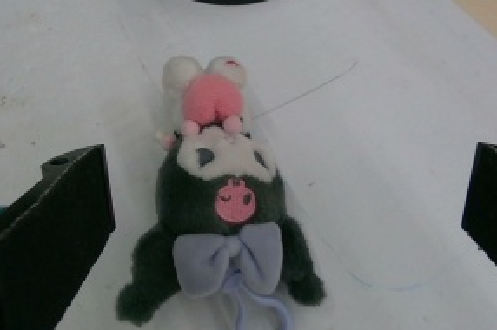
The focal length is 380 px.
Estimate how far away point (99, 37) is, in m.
0.27
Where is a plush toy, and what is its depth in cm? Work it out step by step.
Location: (204, 101)
Edge pixels: (167, 102), (244, 102)
Apparent span = 244 − 167 = 77 px
True span ≈ 4.0 cm
Distance = focal length × true span / apparent span = 380 × 4.0 / 77 = 19.7 cm
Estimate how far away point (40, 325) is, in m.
0.07
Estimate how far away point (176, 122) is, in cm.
19.0
